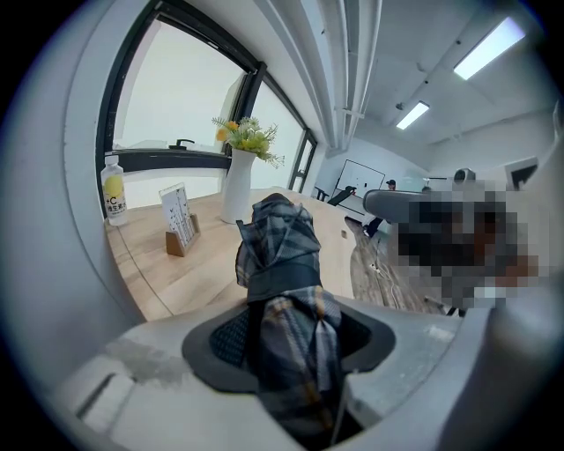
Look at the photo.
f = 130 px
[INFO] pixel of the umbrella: [278, 247]
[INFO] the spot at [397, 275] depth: 1.7 m
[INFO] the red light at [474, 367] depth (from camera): no red light in view
